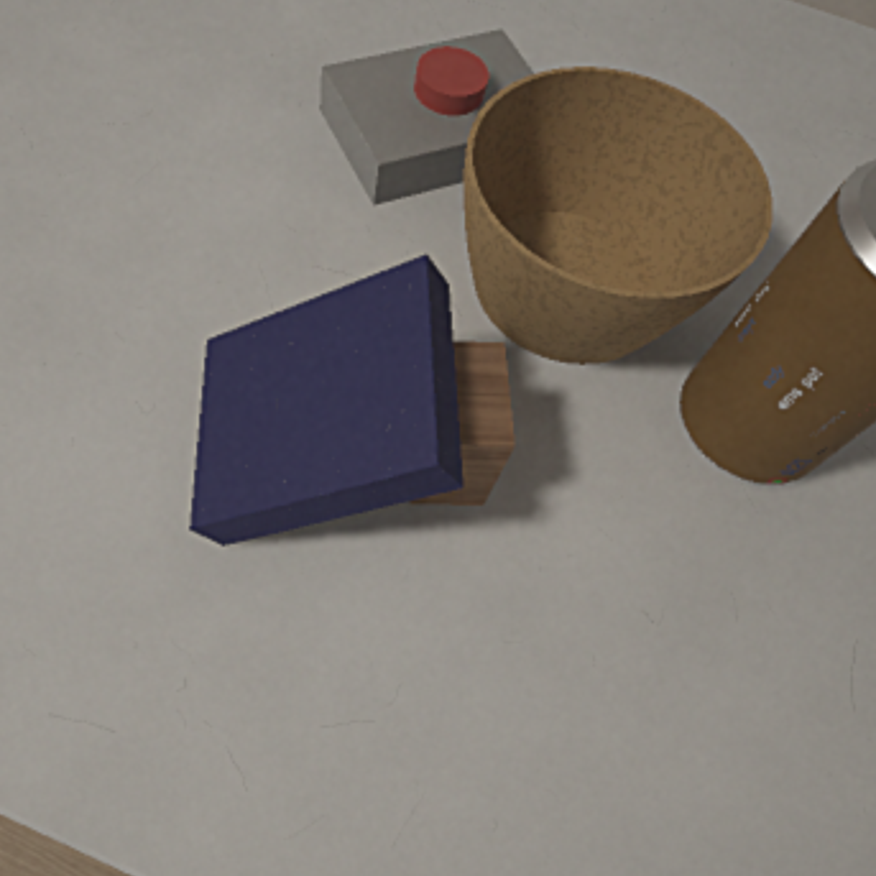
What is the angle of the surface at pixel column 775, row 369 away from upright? 0°.
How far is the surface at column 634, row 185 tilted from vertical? 17°.
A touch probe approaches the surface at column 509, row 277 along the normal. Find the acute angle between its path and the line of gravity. 78°.
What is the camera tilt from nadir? 31°.
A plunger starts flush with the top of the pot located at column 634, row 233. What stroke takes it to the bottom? 65 millimetres.
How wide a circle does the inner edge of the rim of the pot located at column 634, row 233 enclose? 120 millimetres.
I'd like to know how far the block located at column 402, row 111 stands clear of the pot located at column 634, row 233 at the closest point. 21 millimetres.
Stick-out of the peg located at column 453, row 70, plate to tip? 11 millimetres.
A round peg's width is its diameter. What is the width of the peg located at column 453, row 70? 35 millimetres.
